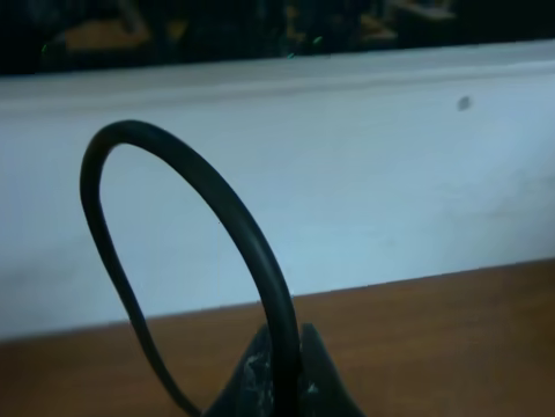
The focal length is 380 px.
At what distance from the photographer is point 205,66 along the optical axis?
1.580ft

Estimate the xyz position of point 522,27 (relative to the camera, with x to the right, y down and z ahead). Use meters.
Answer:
(0.346, -0.256, 0.511)

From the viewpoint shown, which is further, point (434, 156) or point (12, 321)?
point (12, 321)

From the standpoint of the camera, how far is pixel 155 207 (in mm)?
521

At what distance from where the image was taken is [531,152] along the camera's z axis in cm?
55.2

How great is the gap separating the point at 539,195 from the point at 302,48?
0.460 metres

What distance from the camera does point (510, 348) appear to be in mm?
554

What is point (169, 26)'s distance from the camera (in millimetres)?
483

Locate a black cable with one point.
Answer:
[213, 198]

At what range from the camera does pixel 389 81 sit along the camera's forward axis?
464 mm

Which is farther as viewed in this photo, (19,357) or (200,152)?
(19,357)

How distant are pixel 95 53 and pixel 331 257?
0.444 metres

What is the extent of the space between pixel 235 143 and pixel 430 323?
42.3 cm

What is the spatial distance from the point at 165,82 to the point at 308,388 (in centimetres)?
45.3

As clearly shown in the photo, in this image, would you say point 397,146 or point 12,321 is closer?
point 397,146

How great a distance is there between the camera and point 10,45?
1.566 feet

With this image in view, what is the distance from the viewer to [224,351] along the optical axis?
0.581 m

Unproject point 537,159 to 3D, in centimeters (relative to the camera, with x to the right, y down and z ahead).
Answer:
(40.4, -7.6, 56.1)
